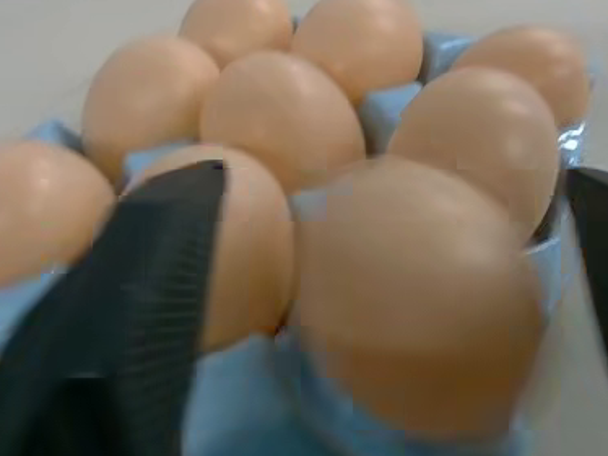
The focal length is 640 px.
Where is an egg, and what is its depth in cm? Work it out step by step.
Pixel: (145, 98)
Endpoints: (81, 138), (212, 59)
Apparent size = √((212 - 81)² + (138 - 59)²) = 153 px
Real size ≈ 4.5 cm
Depth = focal length · real size / apparent size = 640 · 4.5 / 153 = 18.8 cm
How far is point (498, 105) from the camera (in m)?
0.145
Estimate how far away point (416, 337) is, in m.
0.091
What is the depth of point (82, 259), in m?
0.071
